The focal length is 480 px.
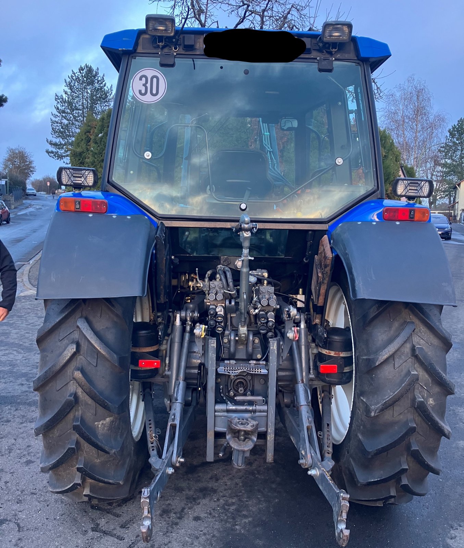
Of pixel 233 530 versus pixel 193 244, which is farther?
pixel 193 244

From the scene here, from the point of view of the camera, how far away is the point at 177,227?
3146mm

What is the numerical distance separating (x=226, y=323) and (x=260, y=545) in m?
1.23

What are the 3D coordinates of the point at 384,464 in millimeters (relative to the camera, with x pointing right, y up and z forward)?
(772, -965, 2445)

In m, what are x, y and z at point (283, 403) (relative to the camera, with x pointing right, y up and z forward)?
(0.33, -0.83, 3.10)

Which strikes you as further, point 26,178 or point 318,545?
point 26,178

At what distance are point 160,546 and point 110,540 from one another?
10.6 inches

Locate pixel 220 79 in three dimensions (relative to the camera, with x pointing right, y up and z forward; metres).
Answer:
(-0.08, 1.29, 3.21)

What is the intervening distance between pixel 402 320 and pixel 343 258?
1.42 feet

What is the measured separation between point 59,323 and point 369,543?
2.03 metres

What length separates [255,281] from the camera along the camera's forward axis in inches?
116

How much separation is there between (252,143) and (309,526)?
2399 mm

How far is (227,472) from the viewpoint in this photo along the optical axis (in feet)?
10.8

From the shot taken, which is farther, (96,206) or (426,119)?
(426,119)

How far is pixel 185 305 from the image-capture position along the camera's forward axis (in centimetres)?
312

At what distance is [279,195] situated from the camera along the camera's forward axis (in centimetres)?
321

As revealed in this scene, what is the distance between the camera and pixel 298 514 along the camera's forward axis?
284 cm

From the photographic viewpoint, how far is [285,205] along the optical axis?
10.5 feet

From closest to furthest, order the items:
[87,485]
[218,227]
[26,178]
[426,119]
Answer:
[87,485] < [218,227] < [426,119] < [26,178]

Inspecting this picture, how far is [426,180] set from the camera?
10.2 ft

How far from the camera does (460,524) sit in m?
2.86

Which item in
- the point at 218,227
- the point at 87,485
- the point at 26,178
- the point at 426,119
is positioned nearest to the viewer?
the point at 87,485

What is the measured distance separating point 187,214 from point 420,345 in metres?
1.60
